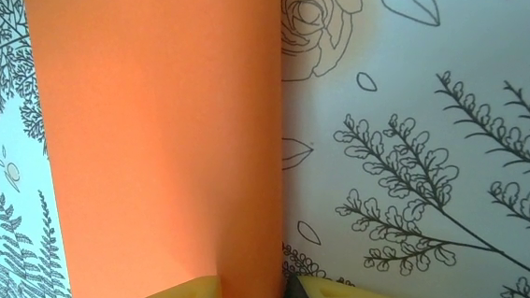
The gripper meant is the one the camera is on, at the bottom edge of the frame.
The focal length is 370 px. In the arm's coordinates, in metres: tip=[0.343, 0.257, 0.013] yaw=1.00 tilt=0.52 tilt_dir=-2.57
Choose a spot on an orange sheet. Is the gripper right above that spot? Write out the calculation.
Orange sheet: at (154, 23)
Spot straight below the gripper: (260, 290)
Error right in the image ≈ -0.026 m
Error up in the image ≈ 0.066 m
Image right, in the arm's axes = (cos(yaw), sin(yaw)) = (cos(1.00), sin(1.00)) = (0.540, 0.841)
Image up, in the arm's axes = (-sin(yaw), cos(yaw)) = (-0.841, 0.540)
Move = error right * image right + error up * image up = -0.026 * (0.540, 0.841) + 0.066 * (-0.841, 0.540) = (-0.070, 0.014) m
Goal = tip + move = (0.343, 0.257) + (-0.070, 0.014) = (0.273, 0.271) m
Distance to move = sqrt((-0.070)^2 + 0.014^2) = 0.071 m
Lined up (within 0.02 m)? 0.071 >= 0.02, so no
